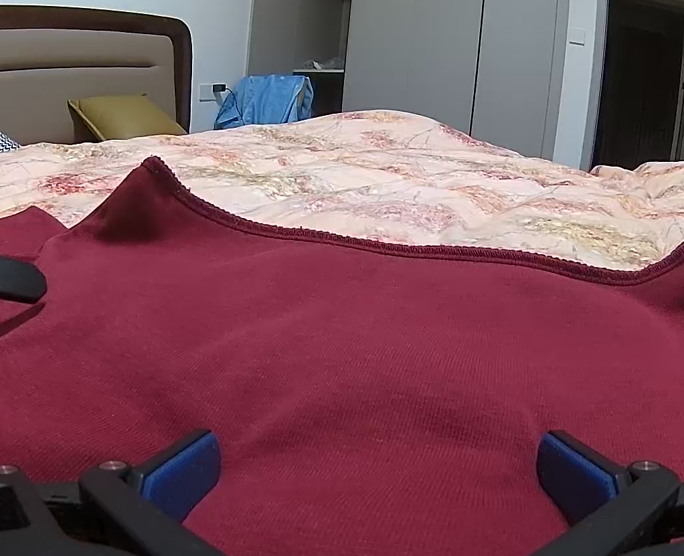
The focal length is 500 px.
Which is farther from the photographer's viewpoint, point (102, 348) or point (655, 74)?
point (655, 74)

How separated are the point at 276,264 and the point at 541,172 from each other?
3.229ft

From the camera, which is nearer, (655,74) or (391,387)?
(391,387)

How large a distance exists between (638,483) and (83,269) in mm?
266

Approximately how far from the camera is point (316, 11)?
322.5 centimetres

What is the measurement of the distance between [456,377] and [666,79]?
4.544m

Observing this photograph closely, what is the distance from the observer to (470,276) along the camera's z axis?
264mm

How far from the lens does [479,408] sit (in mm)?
150

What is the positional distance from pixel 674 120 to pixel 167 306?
4.523 meters

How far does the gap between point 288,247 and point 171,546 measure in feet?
0.775

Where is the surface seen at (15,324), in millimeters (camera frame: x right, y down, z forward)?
(-151, 18, 192)

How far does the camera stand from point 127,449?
0.467 ft

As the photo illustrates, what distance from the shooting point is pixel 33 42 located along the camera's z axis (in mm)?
1403

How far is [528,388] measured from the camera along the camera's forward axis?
160 millimetres

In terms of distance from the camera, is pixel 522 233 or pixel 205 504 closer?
pixel 205 504

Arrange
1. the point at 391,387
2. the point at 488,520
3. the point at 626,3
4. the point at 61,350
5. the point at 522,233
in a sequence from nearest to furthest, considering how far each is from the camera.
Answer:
the point at 488,520 < the point at 391,387 < the point at 61,350 < the point at 522,233 < the point at 626,3

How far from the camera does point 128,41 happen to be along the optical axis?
179.9cm

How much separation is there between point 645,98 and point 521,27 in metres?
1.874

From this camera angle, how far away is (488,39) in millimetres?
2535

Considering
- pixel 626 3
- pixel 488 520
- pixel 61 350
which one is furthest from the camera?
pixel 626 3

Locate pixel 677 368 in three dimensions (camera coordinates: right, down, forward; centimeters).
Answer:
(14.1, 3.6, 17.2)

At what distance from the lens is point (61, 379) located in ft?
0.542

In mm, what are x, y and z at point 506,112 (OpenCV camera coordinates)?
(916, -959, 2609)
